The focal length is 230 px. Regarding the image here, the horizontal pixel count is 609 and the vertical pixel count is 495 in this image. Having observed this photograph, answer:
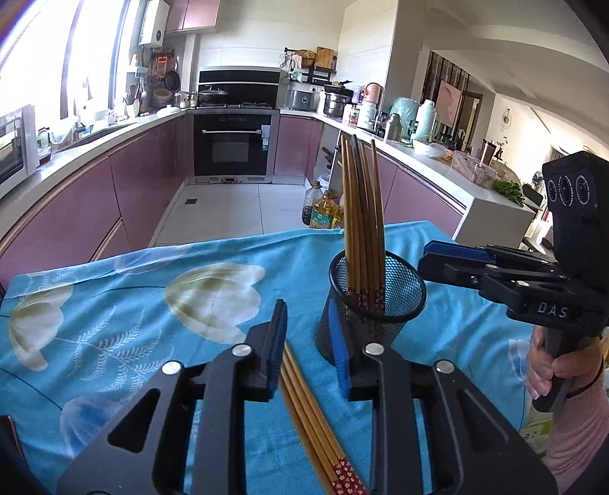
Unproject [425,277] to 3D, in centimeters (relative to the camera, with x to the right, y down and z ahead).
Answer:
(7.7, 2.0, 13.7)

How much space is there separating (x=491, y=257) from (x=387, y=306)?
0.121 m

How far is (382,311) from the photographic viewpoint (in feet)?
0.711

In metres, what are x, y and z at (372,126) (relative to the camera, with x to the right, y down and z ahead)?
(0.479, -0.869, 1.508)

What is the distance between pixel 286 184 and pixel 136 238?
170.4 centimetres

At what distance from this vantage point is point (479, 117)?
301.1cm

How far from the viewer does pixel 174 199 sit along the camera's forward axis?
1813mm

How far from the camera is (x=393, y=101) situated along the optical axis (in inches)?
57.46

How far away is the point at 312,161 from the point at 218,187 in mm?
984

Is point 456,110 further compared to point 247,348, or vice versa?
point 456,110

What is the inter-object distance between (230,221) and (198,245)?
150.6 centimetres

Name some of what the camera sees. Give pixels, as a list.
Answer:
- table (114, 343)

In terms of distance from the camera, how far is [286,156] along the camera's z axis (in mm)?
2261

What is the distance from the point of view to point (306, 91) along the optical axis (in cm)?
207.7

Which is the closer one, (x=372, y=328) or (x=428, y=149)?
(x=372, y=328)

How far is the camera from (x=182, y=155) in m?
1.923

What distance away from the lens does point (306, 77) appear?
7.182 feet

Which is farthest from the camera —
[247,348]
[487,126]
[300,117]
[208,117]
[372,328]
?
[487,126]
